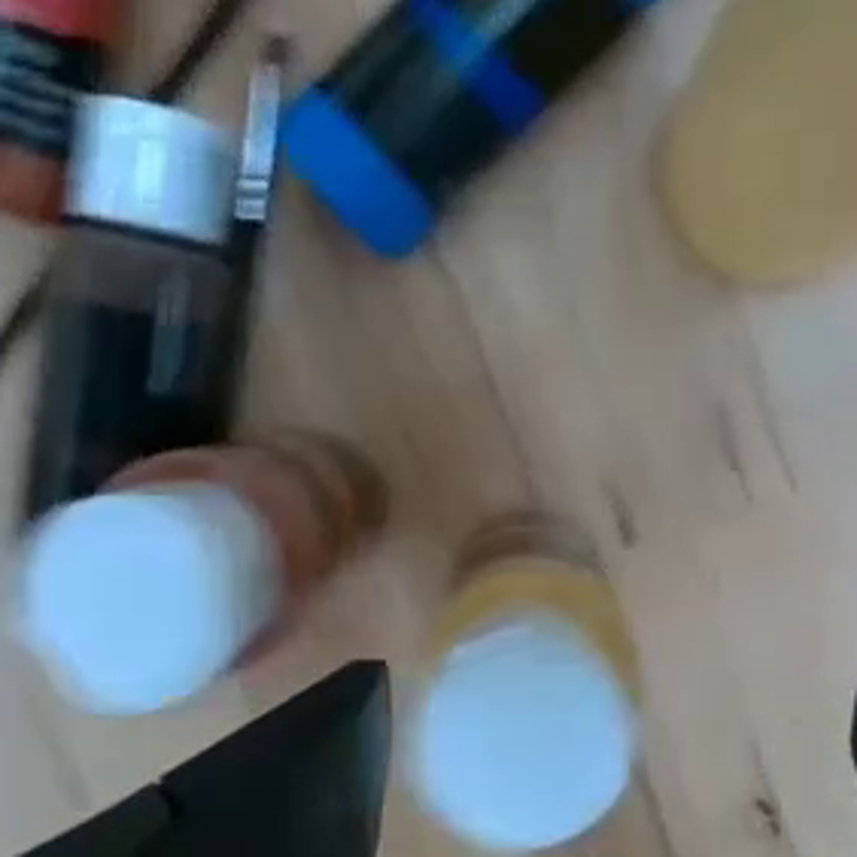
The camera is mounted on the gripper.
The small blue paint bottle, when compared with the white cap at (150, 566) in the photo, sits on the right.
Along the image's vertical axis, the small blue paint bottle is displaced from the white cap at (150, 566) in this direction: up.
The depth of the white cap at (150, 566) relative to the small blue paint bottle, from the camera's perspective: closer.
